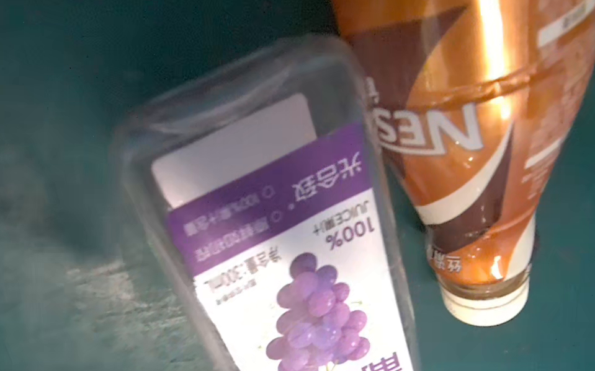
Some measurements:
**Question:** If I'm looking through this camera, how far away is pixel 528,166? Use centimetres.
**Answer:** 11.6

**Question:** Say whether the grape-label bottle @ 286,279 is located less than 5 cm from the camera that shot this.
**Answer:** No.

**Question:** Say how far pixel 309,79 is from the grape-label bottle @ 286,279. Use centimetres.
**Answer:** 4.9

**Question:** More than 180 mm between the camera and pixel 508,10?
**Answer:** No.

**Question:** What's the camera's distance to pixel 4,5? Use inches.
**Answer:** 4.3

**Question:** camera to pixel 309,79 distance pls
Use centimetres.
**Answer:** 10.7

